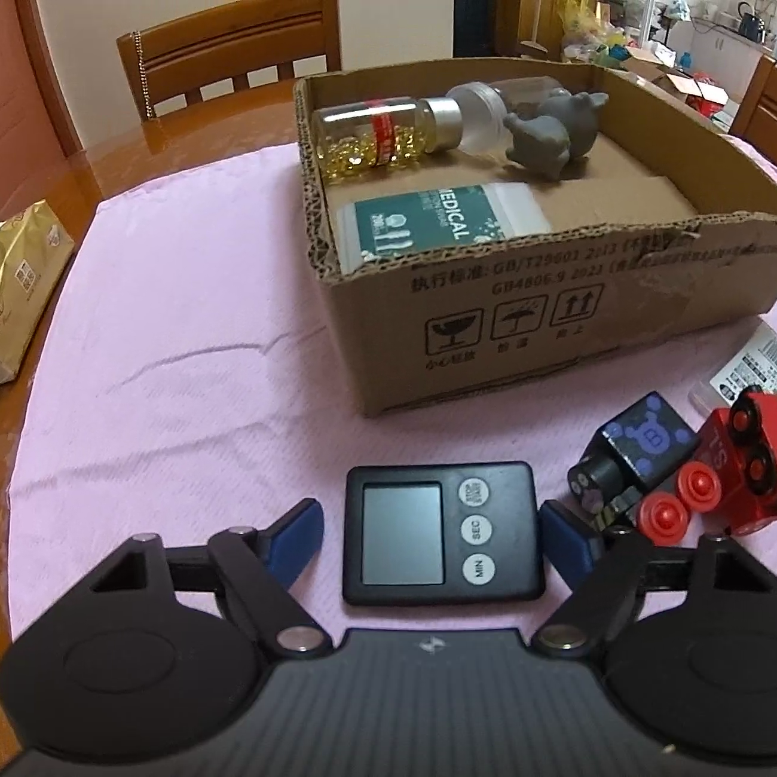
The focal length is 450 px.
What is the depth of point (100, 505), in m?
0.154
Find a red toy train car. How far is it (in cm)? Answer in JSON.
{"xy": [747, 463], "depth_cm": 12.9}
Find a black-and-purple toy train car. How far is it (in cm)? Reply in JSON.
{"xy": [630, 457], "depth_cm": 14.0}
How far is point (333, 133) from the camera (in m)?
0.232
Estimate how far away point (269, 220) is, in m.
0.253
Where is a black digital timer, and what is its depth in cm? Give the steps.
Position in the image: (441, 533)
Endpoints: (344, 537), (538, 531)
Size in the image = sqrt((538 - 344)**2 + (537 - 531)**2) = 194 px
Actual size ~ 6.4 cm
Depth = focal length * actual size / size in the image = 450 * 6.4 / 194 = 14.8 cm
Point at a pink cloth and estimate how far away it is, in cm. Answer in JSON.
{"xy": [197, 358], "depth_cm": 19.6}
